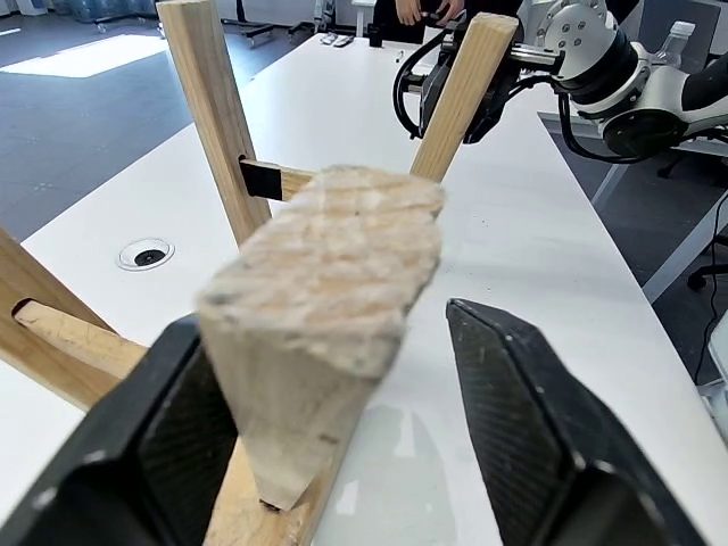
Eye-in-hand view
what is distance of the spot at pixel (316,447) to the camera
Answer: 78 millimeters
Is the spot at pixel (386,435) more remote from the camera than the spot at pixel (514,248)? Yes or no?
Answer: No
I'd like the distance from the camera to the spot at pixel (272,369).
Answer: 63 millimeters
